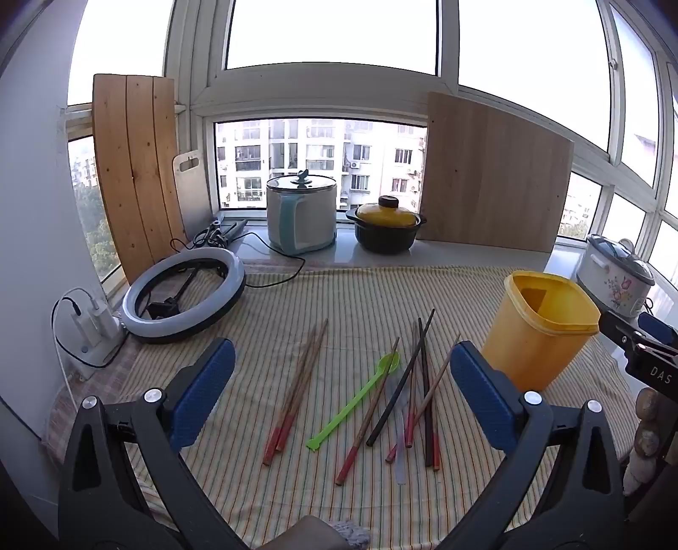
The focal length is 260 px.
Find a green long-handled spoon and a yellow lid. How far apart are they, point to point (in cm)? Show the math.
Green long-handled spoon: at (389, 359), depth ≈ 33.1 cm
Yellow lid: at (387, 214), depth ≈ 58.9 cm
Difference across the image ≈ 24.9 cm
Depth difference = 58.9 − 33.1 = 25.8 cm
Straight-line distance = √(difference across the image² + depth difference²) = √(24.9² + 25.8²) = 35.9 cm
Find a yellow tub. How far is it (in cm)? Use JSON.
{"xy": [545, 320], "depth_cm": 20.0}
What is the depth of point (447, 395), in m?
0.288
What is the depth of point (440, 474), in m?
0.196
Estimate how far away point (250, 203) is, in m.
0.776
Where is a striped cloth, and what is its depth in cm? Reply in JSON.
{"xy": [368, 306], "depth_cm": 44.3}
